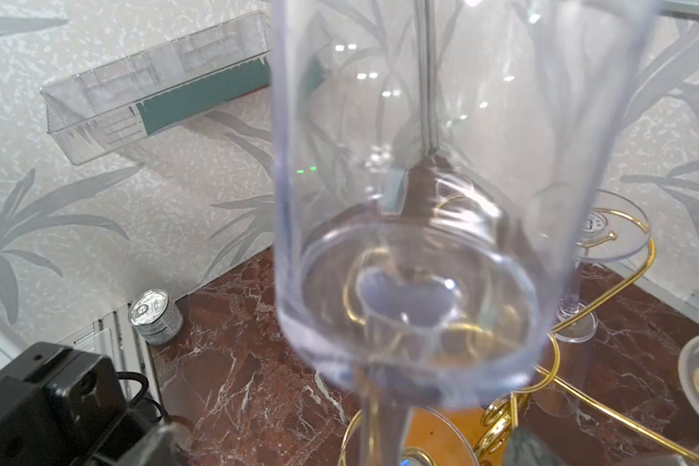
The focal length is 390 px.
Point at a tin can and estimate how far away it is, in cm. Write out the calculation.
Location: (156, 316)
Edge pixels: (140, 295), (170, 340)
Size in pixels = sqrt((170 - 140)^2 + (340 - 295)^2) = 54 px
True size: about 9.4 cm
Distance = focal length * true size / size in pixels = 390 * 9.4 / 54 = 67.9 cm
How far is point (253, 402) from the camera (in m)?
0.60
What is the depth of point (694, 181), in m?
0.51
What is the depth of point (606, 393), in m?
0.51
